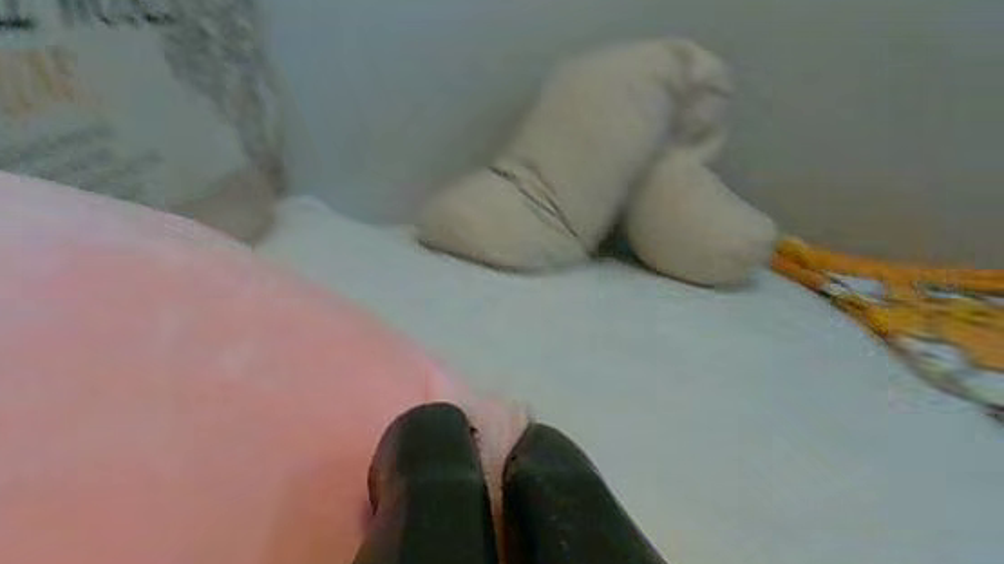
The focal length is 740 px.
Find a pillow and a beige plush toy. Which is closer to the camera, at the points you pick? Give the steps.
Pillow: at (113, 425), depth ≈ 11.1 cm
Beige plush toy: at (625, 131), depth ≈ 92.5 cm
Depths: 11.1 < 92.5
Closer: pillow
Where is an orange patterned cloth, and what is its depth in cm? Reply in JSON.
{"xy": [937, 313], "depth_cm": 94.4}
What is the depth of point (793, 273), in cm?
106.2
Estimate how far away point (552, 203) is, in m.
0.95
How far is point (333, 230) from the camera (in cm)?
101.5
